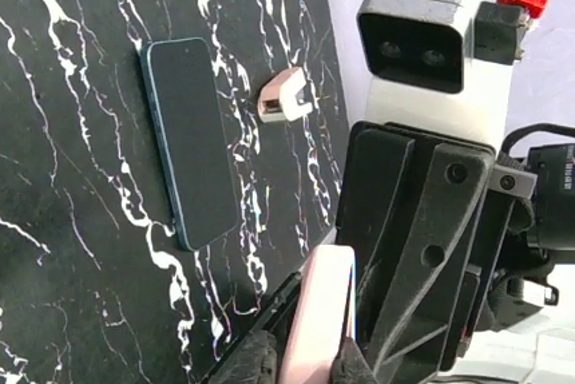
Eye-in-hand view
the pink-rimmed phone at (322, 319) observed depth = 14 centimetres.
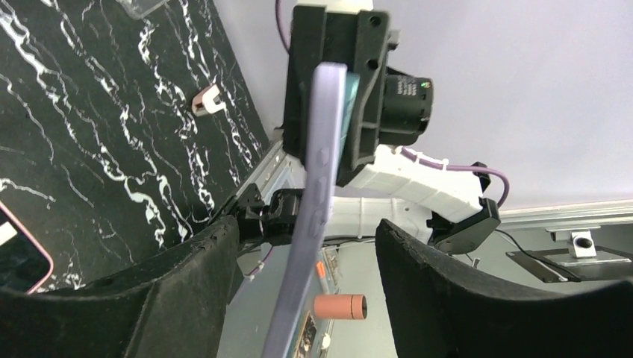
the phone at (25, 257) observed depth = 28 centimetres.
